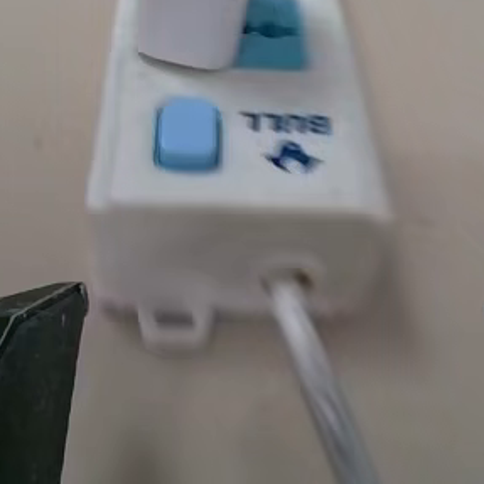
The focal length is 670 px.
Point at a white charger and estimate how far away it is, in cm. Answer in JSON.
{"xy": [236, 174], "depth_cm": 12.9}
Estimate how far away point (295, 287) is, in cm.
13.7
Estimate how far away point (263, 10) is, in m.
0.17
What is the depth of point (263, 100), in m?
0.14
